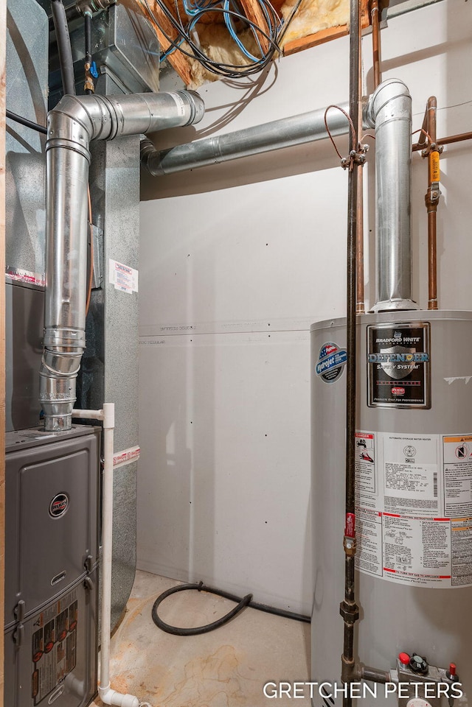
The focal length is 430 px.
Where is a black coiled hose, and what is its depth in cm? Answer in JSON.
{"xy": [223, 618], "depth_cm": 149.7}
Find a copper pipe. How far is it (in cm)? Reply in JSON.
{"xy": [360, 222], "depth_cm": 113.5}
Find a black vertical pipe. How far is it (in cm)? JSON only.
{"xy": [88, 51], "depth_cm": 143.6}
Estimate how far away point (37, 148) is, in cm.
139.1
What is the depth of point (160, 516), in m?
1.826
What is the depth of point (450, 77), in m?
1.393
